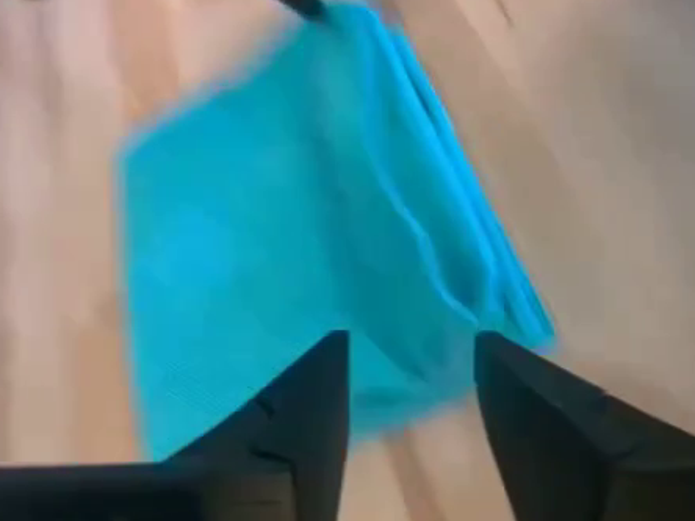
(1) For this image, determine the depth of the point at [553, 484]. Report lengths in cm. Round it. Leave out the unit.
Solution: 7
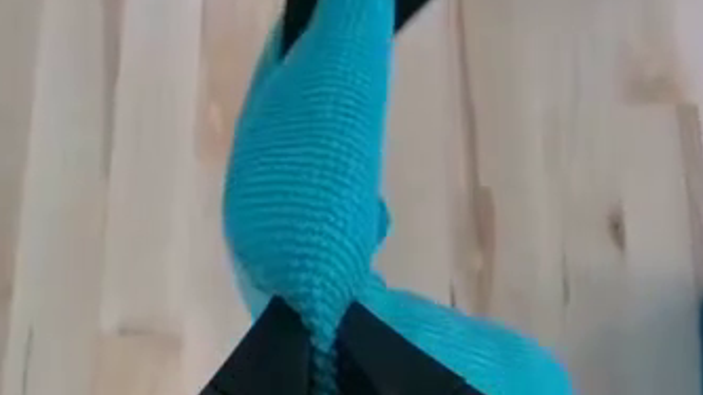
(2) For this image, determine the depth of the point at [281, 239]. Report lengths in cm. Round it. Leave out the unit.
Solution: 10
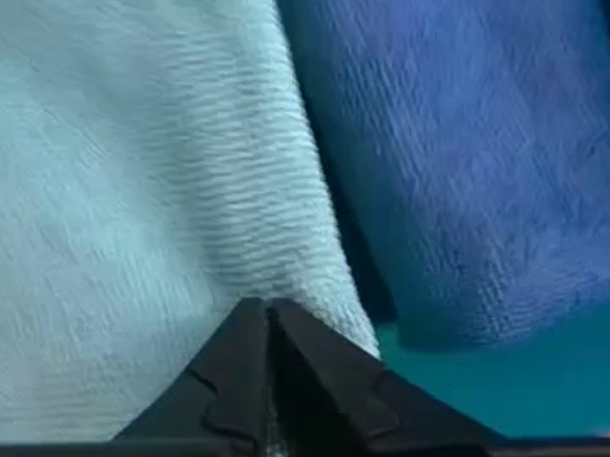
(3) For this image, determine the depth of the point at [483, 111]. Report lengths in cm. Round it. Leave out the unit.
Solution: 14
